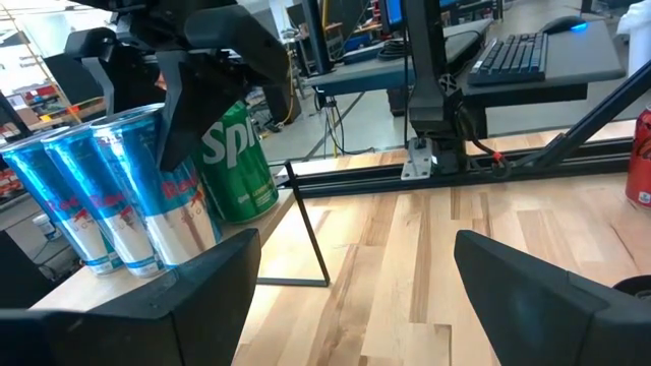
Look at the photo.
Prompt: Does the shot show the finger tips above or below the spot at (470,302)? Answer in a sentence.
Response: The finger tips appear above the spot at (470,302) in the shot.

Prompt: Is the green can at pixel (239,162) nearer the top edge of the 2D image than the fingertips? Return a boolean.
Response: True.

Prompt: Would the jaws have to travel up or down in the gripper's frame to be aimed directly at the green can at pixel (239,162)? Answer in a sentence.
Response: You'd move down.

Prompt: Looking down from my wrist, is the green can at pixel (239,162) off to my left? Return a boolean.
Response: true

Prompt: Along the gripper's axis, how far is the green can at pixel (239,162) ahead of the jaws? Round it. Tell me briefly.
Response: Looks like 19cm.

